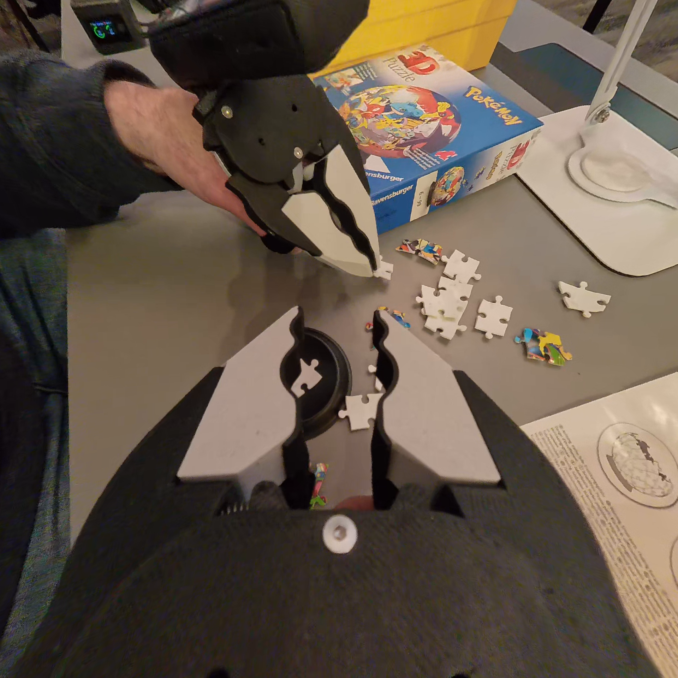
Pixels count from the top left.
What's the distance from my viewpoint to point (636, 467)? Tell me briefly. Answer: I'd say 18.7 centimeters.
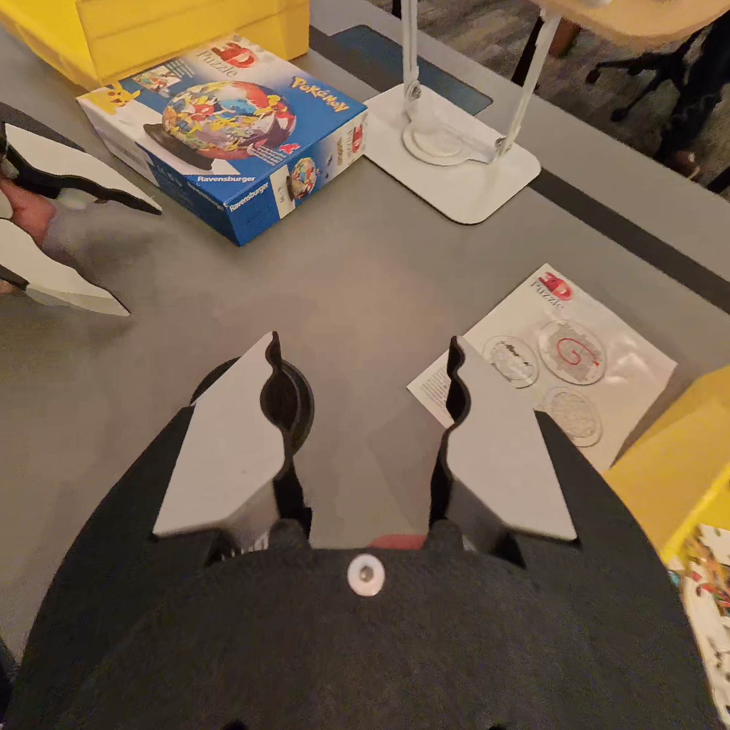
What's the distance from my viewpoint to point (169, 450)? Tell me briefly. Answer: I'd say 7.5 centimeters.
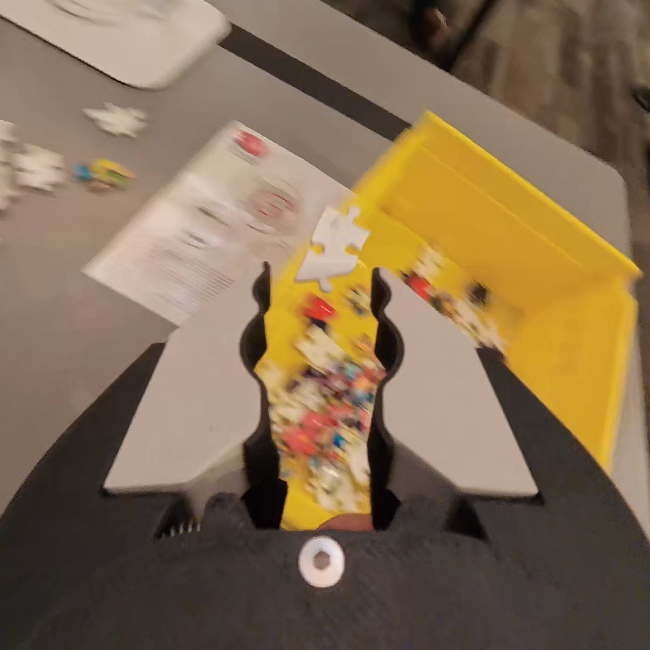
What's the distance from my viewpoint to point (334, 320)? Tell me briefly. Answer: I'd say 31.1 centimeters.
